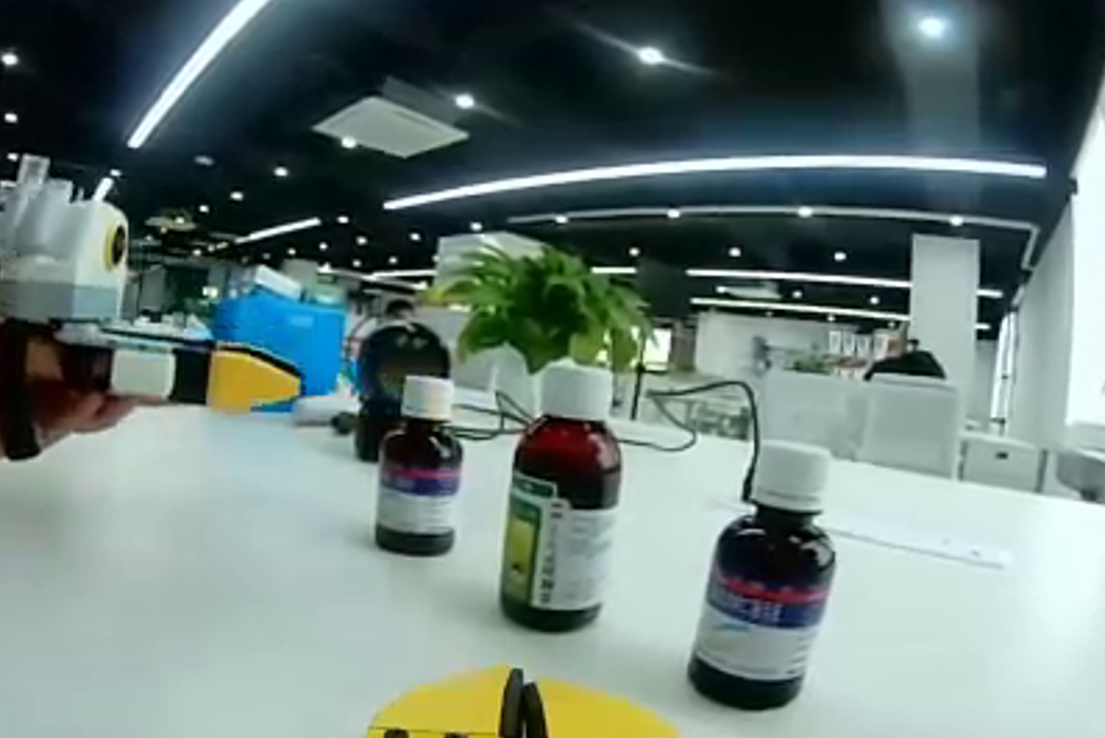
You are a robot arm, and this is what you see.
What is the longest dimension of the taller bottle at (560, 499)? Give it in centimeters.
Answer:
11.6
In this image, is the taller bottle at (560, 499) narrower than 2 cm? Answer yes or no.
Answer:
No
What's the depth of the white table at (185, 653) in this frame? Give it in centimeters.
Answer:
17.2
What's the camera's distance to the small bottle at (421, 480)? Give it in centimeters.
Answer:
31.2
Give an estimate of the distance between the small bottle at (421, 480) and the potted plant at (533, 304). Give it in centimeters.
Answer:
68.9
